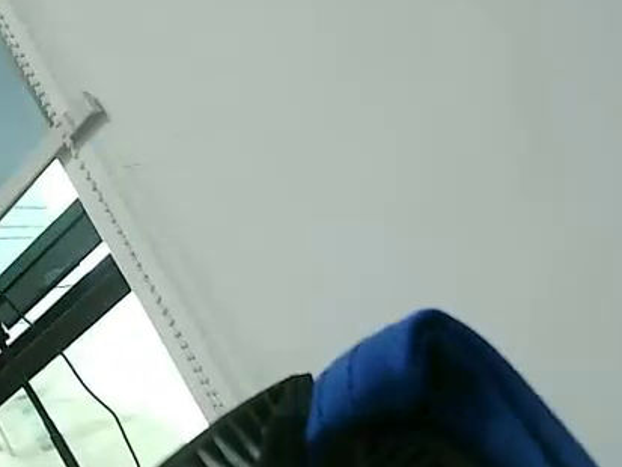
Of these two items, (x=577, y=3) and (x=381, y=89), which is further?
(x=381, y=89)

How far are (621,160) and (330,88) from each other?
22.8cm

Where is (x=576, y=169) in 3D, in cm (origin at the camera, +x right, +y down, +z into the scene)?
(18.1, -4.4, 45.7)

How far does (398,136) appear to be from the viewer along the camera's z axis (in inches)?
20.57

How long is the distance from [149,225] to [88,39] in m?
0.188

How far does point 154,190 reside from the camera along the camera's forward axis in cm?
63.4

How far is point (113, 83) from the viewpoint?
65.6cm

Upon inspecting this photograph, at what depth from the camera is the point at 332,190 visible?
549 mm

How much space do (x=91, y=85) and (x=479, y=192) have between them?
39.0cm

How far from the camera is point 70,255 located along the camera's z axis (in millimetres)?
918

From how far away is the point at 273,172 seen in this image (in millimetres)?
576

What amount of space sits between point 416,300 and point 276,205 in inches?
5.73

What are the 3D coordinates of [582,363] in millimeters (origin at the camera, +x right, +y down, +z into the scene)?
(187, 89, 453)

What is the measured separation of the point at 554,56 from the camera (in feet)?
1.530

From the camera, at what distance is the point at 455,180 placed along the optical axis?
499mm

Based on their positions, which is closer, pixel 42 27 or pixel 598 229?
pixel 598 229
